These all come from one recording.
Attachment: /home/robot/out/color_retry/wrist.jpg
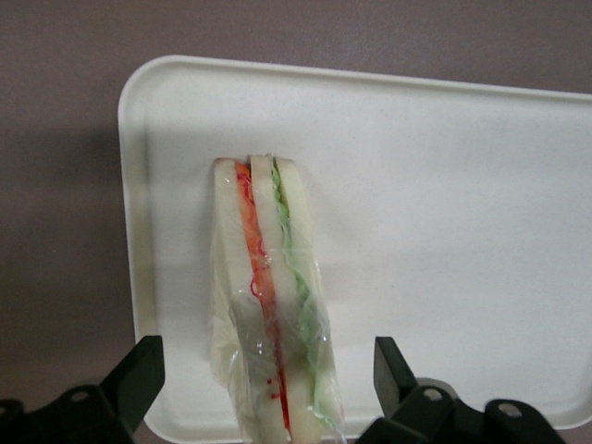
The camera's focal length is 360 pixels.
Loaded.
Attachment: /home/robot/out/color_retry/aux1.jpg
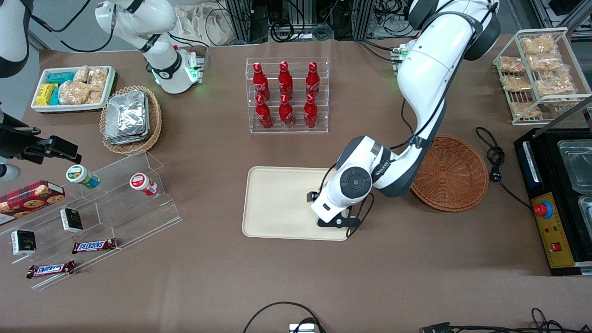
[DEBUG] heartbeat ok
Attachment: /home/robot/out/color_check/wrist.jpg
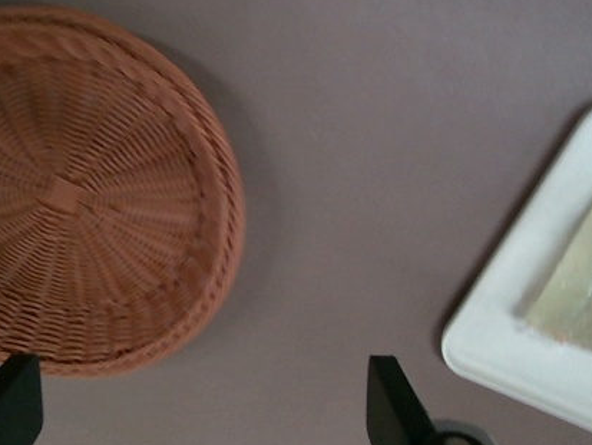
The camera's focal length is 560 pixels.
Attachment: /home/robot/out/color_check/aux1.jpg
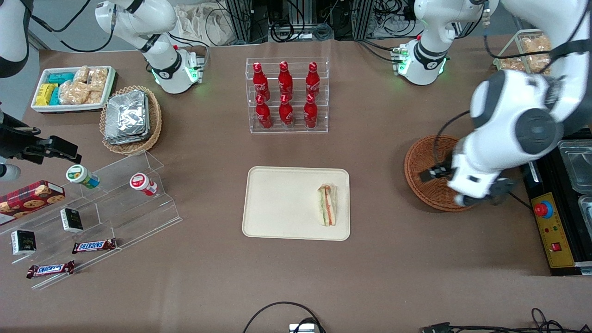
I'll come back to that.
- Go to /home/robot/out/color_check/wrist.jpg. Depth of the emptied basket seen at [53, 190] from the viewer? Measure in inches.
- That's 17.2 inches.
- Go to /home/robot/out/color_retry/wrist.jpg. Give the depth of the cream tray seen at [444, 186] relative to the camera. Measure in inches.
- The depth is 9.5 inches.
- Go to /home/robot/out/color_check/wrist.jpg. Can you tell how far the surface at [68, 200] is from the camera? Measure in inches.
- Roughly 17.3 inches.
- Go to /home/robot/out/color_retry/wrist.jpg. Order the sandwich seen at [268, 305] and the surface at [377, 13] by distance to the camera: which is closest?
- Should be the sandwich seen at [268, 305].
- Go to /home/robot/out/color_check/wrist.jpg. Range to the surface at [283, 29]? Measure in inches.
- The depth is 16.1 inches.
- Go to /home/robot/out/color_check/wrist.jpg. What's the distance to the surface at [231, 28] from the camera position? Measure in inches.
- Around 16.0 inches.
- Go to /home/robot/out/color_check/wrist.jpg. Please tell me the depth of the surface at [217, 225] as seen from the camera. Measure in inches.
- Maybe 16.6 inches.
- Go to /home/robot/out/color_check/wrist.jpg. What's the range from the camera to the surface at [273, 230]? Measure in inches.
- It's about 18.5 inches away.
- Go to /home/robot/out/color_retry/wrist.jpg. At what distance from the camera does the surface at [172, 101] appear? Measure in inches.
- It's roughly 8.0 inches from the lens.
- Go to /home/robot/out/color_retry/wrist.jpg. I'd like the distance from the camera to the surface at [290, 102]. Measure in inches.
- Approximately 8.3 inches.
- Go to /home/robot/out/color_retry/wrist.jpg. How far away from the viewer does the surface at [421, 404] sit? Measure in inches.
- Approximately 3.9 inches.
